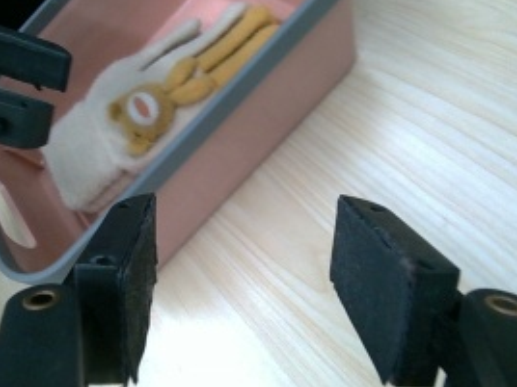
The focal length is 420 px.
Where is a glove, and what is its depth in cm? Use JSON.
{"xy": [151, 91], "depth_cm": 28.2}
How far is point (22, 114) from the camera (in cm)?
17.3
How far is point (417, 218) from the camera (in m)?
0.235
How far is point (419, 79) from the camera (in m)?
0.264
